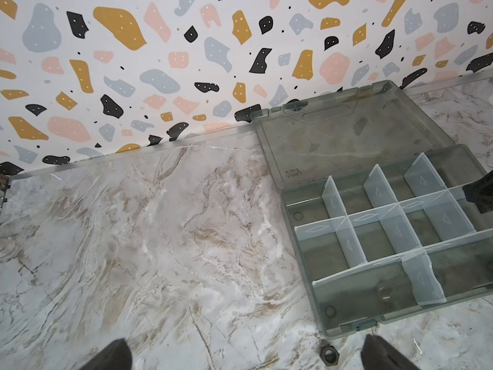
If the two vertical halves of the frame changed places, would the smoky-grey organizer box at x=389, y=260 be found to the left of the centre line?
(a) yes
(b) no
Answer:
(a) yes
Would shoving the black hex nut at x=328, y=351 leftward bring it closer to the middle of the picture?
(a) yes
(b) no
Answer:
(a) yes
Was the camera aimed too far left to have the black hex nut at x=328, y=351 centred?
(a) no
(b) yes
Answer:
(b) yes
